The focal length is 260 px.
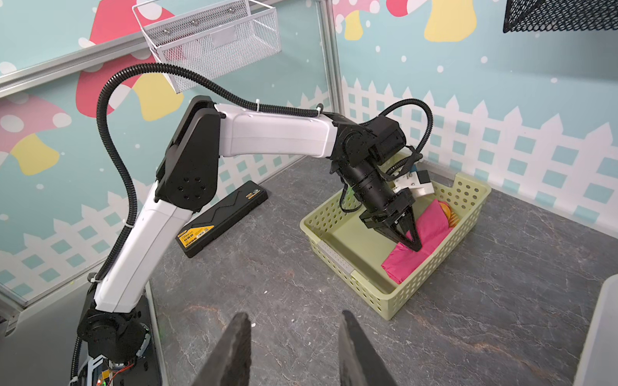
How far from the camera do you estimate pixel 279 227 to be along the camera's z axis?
0.627 metres

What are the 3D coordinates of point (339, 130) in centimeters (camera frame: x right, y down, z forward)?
(4.7, -9.4, 41.3)

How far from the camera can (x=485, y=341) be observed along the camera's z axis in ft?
1.274

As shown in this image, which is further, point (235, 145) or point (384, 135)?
point (384, 135)

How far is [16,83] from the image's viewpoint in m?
0.433

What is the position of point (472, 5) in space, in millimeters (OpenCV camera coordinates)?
(304, -329, 490)

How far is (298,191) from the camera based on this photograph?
0.710 meters

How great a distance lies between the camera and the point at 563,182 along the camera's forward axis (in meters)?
0.516

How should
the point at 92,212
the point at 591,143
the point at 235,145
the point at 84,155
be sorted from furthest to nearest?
1. the point at 92,212
2. the point at 84,155
3. the point at 591,143
4. the point at 235,145

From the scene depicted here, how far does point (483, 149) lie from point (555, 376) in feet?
1.339

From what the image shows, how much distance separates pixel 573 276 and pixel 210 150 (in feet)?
1.866

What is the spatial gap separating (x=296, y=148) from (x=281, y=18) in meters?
0.491

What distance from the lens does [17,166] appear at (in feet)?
1.614

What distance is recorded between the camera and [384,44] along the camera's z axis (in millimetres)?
673

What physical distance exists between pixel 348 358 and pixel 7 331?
861 mm

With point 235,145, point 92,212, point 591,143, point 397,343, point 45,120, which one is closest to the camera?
point 235,145

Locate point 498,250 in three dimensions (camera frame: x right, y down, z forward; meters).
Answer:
(0.332, 0.094, 0.482)

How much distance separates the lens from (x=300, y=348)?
42.4 centimetres

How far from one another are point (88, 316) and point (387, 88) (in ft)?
2.597

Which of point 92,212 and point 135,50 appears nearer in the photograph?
point 135,50

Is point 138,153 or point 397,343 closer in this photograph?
point 397,343

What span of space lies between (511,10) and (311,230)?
1.373ft

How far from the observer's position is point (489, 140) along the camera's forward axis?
0.585 metres
